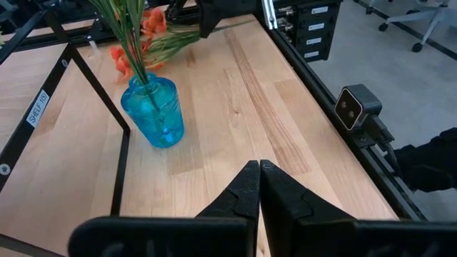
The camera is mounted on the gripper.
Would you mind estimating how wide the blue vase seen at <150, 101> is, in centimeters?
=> 6.5 cm
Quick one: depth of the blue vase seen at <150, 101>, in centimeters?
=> 27.8 cm
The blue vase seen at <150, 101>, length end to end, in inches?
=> 4.1 in
